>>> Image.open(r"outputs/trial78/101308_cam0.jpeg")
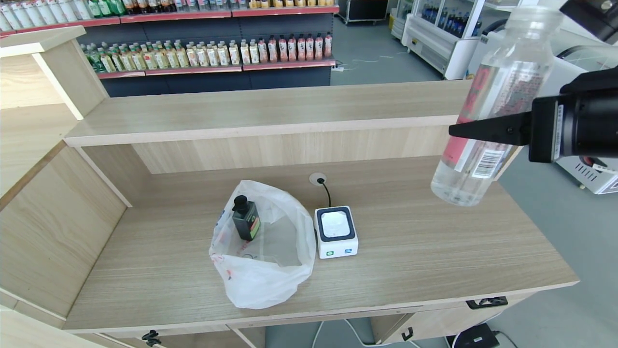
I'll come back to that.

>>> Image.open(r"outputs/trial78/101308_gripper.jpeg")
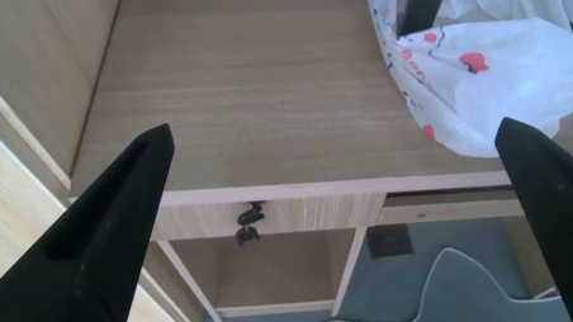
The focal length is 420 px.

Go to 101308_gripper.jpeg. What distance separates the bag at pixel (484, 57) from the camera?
About 13.9 inches.
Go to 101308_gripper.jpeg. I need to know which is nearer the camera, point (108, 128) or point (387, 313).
Point (108, 128).
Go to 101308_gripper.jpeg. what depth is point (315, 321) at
About 40.0 inches.
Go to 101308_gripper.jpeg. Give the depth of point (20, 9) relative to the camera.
About 13.6 inches.
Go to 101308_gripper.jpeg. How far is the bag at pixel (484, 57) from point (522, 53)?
About 1.1 inches.
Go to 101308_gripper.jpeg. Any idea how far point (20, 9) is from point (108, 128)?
About 5.5 inches.
